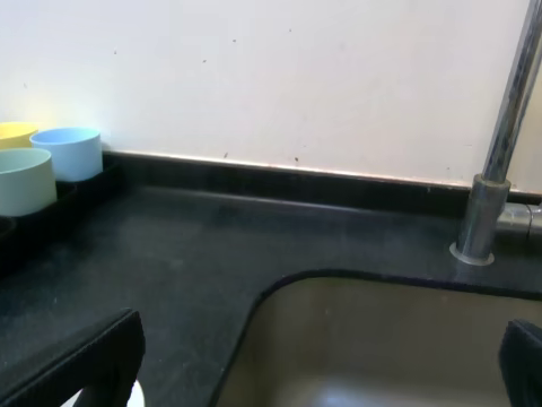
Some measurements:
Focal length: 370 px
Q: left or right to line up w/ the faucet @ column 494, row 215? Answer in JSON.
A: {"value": "right"}
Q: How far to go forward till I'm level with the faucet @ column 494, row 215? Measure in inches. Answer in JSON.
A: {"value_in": 10.5}
